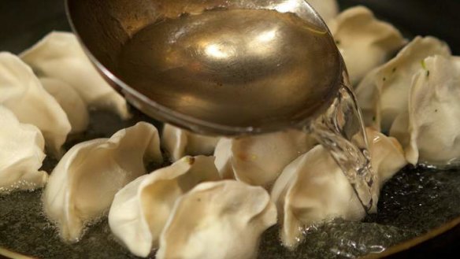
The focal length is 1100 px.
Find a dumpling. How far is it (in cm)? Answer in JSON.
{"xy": [328, 186], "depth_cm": 51.6}
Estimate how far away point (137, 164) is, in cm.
54.0
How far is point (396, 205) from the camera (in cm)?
53.4
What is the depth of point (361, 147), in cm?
51.6
